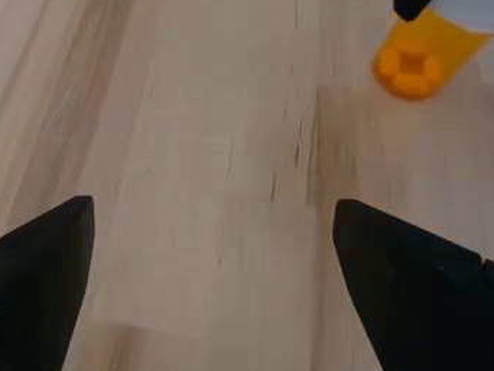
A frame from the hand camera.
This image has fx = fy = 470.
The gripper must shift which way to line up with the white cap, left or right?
Right.
